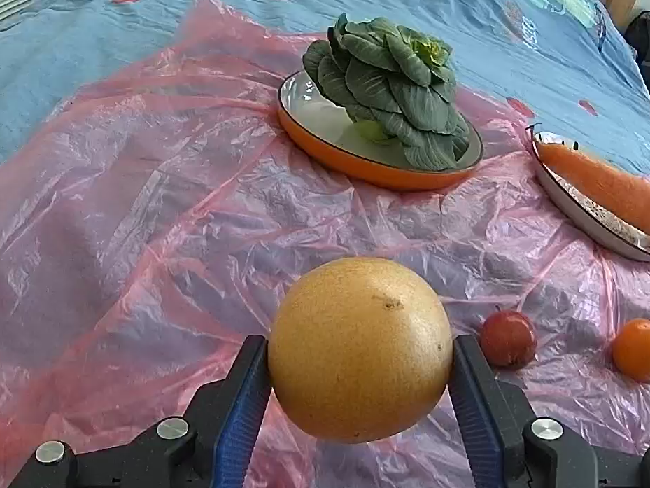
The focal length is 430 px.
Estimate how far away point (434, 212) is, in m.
0.271
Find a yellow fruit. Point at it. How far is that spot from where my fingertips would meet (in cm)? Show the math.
Where the fingertips would meet: at (354, 347), depth ≈ 13.1 cm
Yellow fruit: at (359, 339), depth ≈ 9.6 cm
Forward = object depth - fingertip depth = 9.6 - 13.1 = -3.5 cm
Right of the fingertips ≈ 0.1 cm
Down from the fingertips ≈ -1.1 cm
Straight-line distance = √(forward² + right² + down²) = √((-3.5)² + 0.1² + (-1.1)²) = 3.7 cm
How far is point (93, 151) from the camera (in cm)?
21.8
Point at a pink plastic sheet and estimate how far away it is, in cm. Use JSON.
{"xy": [103, 279], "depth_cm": 16.3}
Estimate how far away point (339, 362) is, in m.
0.095
